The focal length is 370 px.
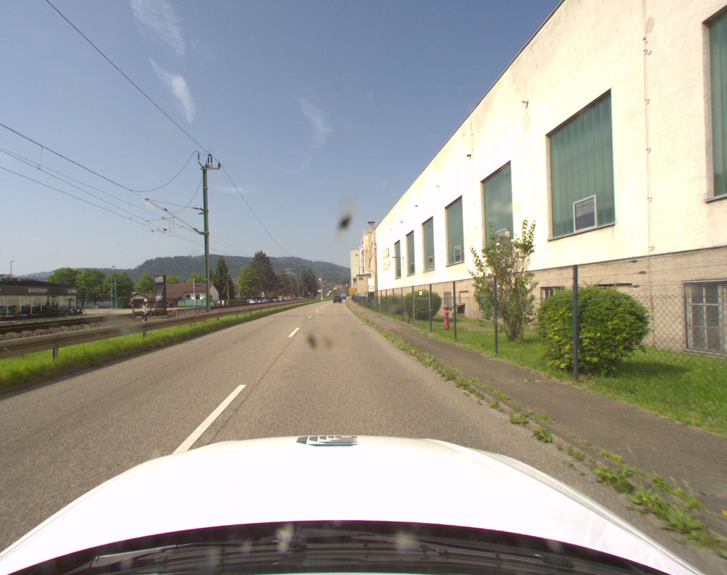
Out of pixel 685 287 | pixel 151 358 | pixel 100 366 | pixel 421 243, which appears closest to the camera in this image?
pixel 100 366

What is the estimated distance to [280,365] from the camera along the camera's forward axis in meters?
8.12

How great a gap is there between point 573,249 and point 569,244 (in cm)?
28

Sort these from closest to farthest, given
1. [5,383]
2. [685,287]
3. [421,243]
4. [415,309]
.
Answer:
[5,383] < [685,287] < [415,309] < [421,243]

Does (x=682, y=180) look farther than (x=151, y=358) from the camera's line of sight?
Yes

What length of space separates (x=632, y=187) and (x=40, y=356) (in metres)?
15.7

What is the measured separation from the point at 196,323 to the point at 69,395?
1164 centimetres

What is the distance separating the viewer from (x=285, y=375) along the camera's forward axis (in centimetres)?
712

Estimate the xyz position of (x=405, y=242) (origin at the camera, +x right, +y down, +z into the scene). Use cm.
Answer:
(386, -429, 3717)

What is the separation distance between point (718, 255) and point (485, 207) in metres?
12.1

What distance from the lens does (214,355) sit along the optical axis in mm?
9343

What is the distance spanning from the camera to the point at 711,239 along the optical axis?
919cm

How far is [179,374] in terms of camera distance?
23.1ft

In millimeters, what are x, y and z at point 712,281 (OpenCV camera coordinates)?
(7599, -120, 9147)

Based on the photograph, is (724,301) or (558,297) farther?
(724,301)

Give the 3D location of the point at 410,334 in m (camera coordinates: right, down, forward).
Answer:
(1.65, 1.74, 14.08)

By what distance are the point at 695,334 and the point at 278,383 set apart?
986cm

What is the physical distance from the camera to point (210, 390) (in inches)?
230

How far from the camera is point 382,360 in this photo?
29.7ft

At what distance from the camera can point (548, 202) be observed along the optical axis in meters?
14.9

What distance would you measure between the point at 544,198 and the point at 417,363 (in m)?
9.92

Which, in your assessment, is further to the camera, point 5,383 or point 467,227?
point 467,227

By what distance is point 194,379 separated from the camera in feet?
21.6
